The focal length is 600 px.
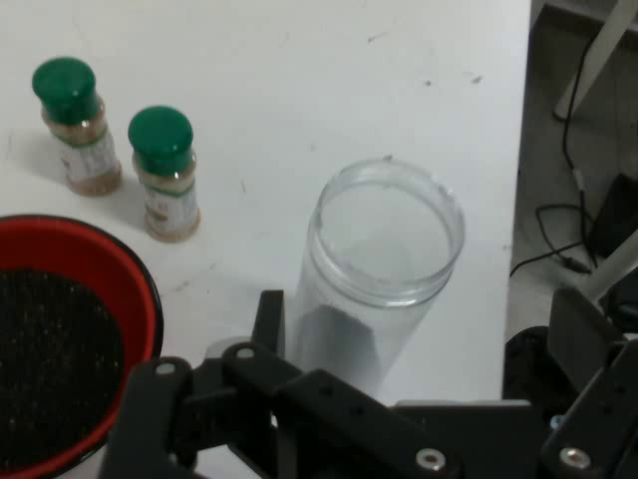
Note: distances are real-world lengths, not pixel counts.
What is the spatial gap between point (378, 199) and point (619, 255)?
32.80 inches

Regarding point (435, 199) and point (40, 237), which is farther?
point (40, 237)

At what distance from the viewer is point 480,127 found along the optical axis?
526mm

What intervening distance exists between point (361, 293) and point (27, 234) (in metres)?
0.22

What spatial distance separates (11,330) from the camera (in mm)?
360

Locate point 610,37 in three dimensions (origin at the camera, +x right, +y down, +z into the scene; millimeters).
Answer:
(545, -378, 1141)

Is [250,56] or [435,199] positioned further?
[250,56]

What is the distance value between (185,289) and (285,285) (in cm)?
6.8

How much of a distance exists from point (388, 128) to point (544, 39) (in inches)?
43.46

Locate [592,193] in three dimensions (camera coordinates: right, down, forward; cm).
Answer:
(54.6, -9.1, 121.7)

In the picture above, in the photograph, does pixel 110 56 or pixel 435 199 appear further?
pixel 110 56

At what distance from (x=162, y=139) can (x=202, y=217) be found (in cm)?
10.5

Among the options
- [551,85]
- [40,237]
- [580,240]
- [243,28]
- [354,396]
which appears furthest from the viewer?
[551,85]

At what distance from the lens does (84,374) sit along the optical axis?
35.4cm

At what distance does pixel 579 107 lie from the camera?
133.7cm

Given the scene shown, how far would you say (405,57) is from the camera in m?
0.56

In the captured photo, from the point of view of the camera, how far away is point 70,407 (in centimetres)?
34.3

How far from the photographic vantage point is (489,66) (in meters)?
0.57

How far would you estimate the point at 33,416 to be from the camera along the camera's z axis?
337 millimetres

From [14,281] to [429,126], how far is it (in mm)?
340

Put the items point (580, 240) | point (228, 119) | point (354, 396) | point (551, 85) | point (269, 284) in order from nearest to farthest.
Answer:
point (354, 396) < point (269, 284) < point (228, 119) < point (580, 240) < point (551, 85)

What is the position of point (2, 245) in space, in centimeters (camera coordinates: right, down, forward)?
(-18.9, 0.4, 36.2)

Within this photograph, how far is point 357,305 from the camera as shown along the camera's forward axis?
248mm
